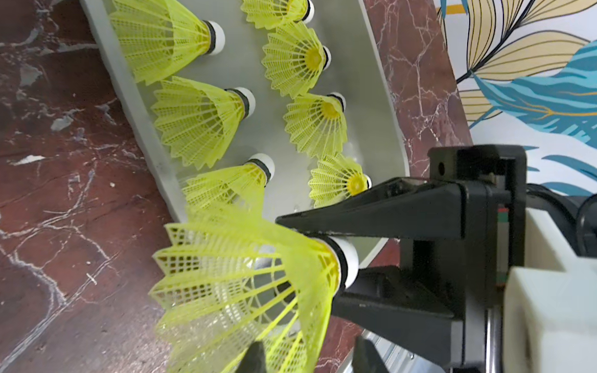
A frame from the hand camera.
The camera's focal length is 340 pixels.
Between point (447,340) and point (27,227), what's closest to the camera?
point (447,340)
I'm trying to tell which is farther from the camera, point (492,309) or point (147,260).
point (147,260)
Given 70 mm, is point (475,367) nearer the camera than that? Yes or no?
no
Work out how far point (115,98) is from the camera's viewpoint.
~247 mm
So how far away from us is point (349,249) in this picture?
~152 mm
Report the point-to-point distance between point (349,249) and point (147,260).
~170 mm
